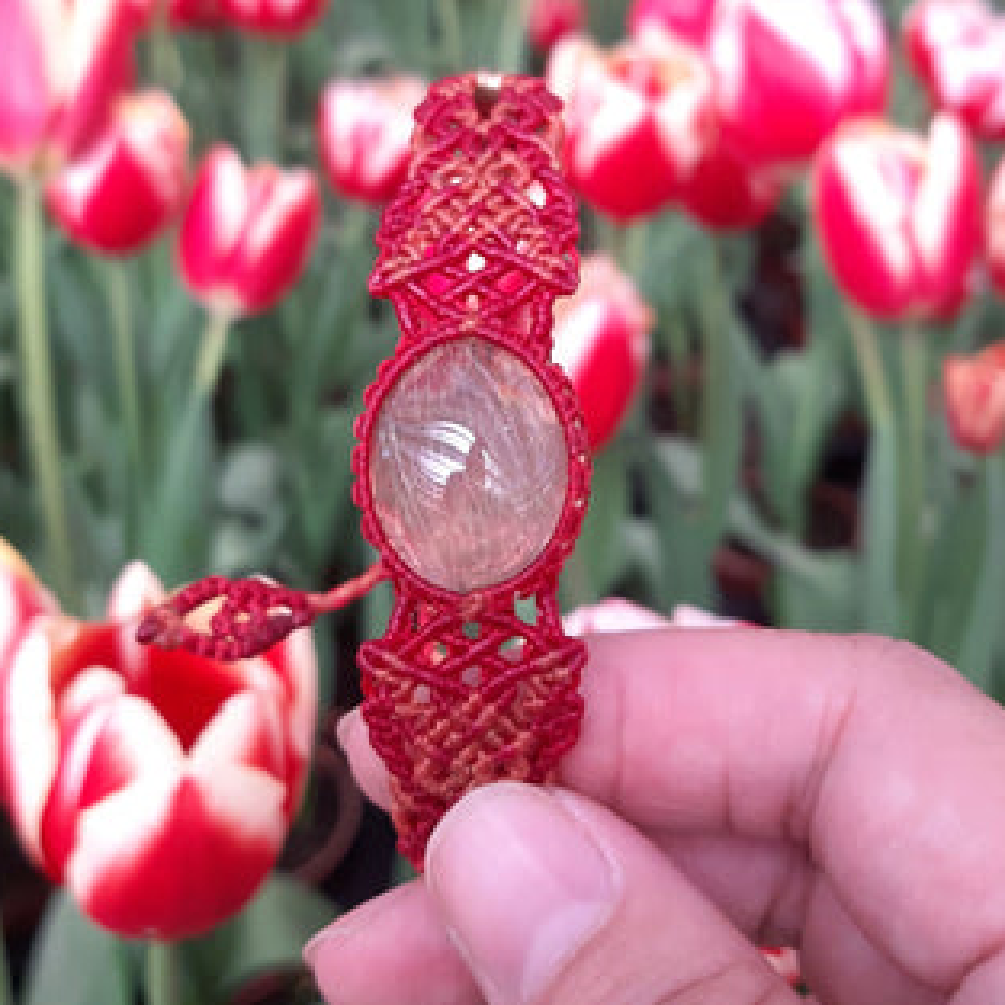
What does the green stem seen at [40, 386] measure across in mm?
Maybe 9 millimetres.
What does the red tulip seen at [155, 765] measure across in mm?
Maybe 62 millimetres.
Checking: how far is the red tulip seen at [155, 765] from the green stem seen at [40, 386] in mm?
About 247 millimetres.
